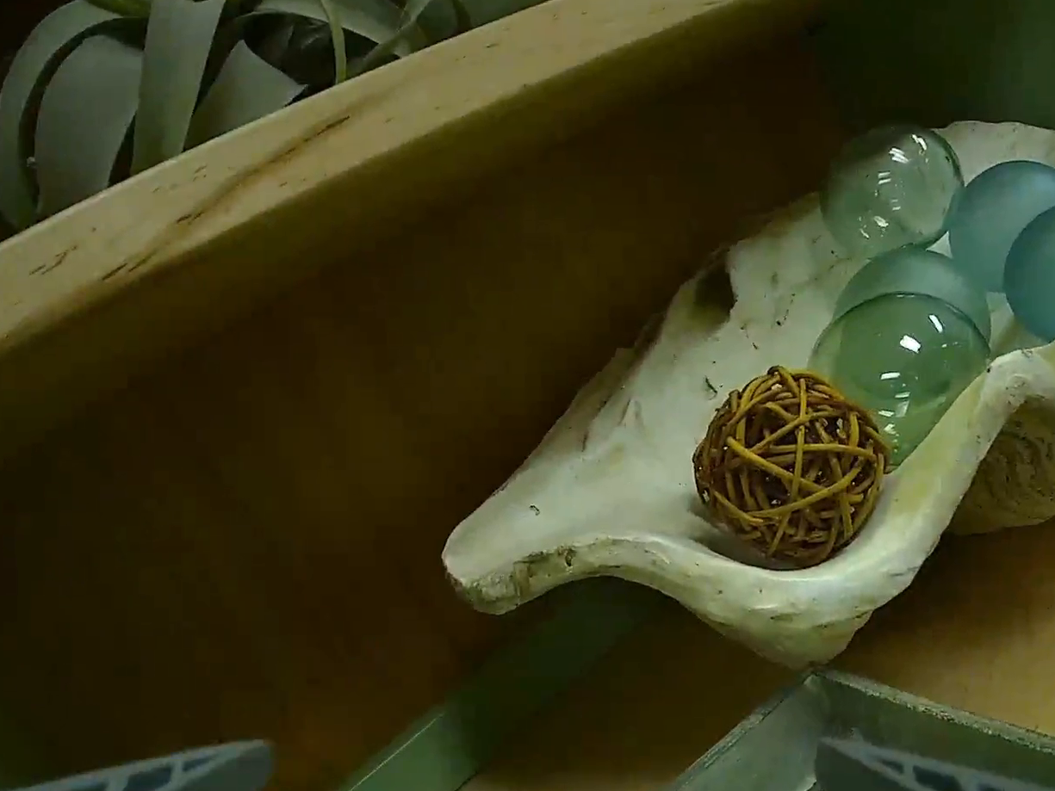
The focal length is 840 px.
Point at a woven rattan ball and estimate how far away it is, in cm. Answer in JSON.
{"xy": [789, 462], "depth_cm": 36.5}
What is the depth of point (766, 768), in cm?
38.1
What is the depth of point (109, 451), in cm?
49.4
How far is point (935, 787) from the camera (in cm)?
8.8
